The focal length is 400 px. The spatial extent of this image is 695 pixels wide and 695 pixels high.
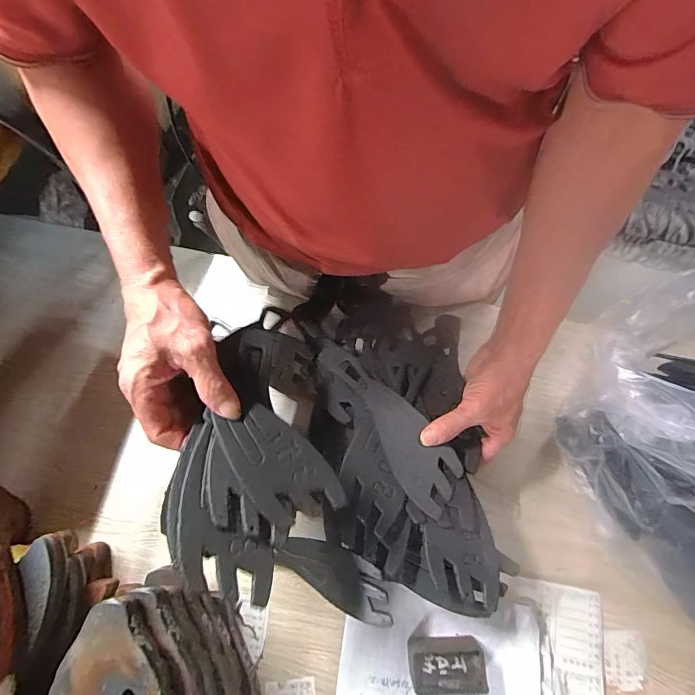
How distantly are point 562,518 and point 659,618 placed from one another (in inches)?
4.85

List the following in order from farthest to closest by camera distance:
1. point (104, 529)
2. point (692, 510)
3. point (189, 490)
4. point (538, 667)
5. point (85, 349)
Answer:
point (85, 349), point (104, 529), point (538, 667), point (692, 510), point (189, 490)

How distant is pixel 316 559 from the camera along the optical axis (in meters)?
0.402

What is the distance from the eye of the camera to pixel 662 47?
0.237 m

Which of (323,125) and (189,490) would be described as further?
(189,490)

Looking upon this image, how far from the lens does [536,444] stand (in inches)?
18.16

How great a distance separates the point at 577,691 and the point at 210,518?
1.313ft

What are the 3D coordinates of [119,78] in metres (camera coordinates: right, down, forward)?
(-0.181, -0.214, 0.316)

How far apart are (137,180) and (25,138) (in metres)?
0.164

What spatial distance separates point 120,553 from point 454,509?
0.374 meters

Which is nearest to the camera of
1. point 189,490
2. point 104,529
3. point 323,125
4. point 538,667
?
point 323,125

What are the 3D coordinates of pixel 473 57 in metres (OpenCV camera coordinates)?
(0.062, -0.141, 0.193)

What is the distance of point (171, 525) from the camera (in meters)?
0.267

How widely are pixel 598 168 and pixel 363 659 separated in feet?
1.619

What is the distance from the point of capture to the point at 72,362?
20.06 inches

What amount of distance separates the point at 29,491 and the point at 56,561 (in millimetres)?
178

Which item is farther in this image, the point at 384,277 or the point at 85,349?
the point at 85,349

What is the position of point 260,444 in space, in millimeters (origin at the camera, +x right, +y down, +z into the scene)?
(-68, 76, 310)

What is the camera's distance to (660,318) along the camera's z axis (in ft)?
1.161

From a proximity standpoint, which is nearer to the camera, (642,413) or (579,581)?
(642,413)

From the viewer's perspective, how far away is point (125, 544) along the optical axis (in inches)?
17.69

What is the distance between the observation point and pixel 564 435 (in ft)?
1.391

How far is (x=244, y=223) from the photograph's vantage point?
1.262 feet
